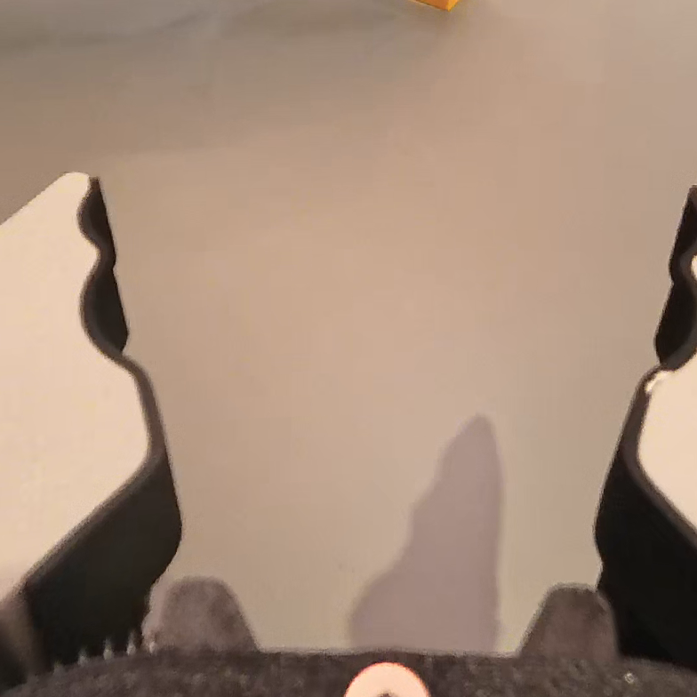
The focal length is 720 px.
I want to know how far the spot at pixel (332, 571) is from the camera.
A. 4.7 inches
B. 9.5 inches
C. 19.1 inches
D. 38.5 inches
=> B.
The spot at pixel (92, 692) nearer to the lens than the spot at pixel (230, 92)?
A. No
B. Yes
=> B.
Distance from camera: which is greater, the spot at pixel (578, 678) or the spot at pixel (299, 6)?
A. the spot at pixel (578, 678)
B. the spot at pixel (299, 6)
=> B.
How far away from the viewer does the spot at pixel (653, 681) sit?
A. 1.5 inches
B. 2.2 inches
=> B.
Could you estimate how far the spot at pixel (304, 428) is from the camera?
A. 4.9 inches
B. 10.4 inches
=> B.
what is distance between the spot at pixel (332, 571) and the spot at pixel (92, 692)
A. 2.4 inches
B. 4.3 inches
C. 1.4 inches
D. 7.5 inches
=> D.
